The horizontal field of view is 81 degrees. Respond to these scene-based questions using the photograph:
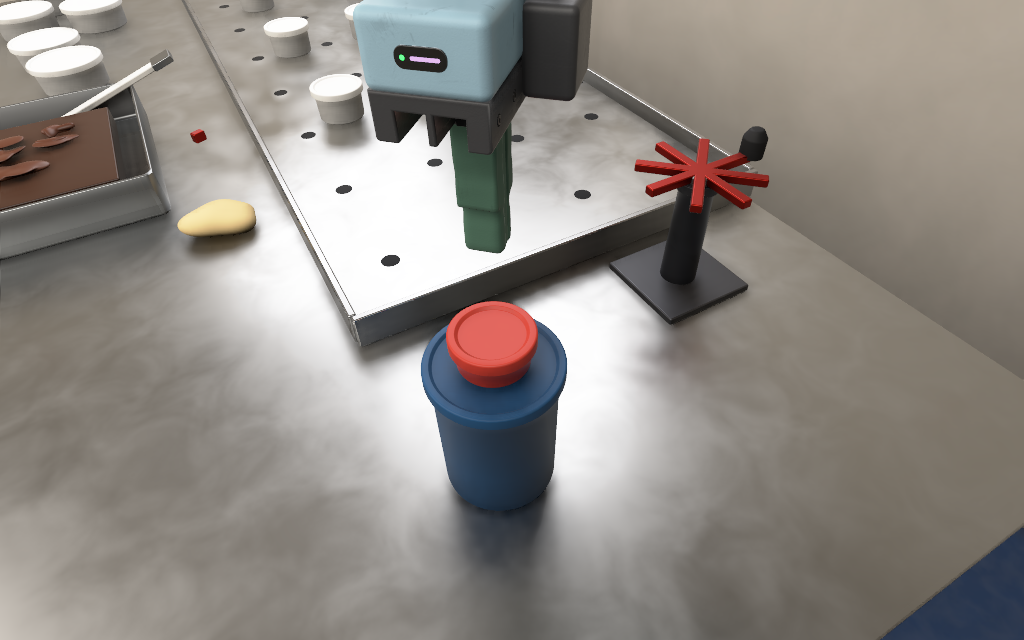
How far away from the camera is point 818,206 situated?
1.405 meters

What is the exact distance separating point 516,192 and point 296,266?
26.4 centimetres

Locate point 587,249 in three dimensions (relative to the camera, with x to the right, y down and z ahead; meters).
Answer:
(0.080, -0.074, 0.632)

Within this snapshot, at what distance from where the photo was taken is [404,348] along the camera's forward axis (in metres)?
0.558

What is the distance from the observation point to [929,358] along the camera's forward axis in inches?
21.06

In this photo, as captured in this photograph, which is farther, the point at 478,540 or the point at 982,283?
the point at 982,283

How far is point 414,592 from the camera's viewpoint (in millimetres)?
400

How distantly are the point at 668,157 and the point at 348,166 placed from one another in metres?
0.413

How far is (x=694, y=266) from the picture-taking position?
1.929ft

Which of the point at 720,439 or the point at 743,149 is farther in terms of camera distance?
the point at 743,149

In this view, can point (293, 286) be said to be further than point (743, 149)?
Yes

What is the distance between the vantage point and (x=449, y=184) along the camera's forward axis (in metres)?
0.728

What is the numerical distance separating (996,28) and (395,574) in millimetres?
1230

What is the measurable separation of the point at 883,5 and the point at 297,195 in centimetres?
112.4

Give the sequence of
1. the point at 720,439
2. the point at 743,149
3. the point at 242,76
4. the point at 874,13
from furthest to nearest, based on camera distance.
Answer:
1. the point at 874,13
2. the point at 242,76
3. the point at 743,149
4. the point at 720,439

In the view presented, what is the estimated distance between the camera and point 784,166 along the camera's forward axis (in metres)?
1.449

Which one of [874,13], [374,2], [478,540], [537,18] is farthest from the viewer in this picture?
[874,13]

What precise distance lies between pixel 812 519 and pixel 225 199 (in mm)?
682

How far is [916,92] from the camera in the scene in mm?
1124

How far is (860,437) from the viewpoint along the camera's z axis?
0.478 meters

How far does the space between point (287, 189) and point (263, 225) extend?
5.2 centimetres

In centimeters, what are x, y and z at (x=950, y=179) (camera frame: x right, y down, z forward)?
(82.5, -26.4, 112.7)

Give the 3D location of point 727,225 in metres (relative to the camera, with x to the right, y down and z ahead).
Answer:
(0.245, -0.108, 0.681)
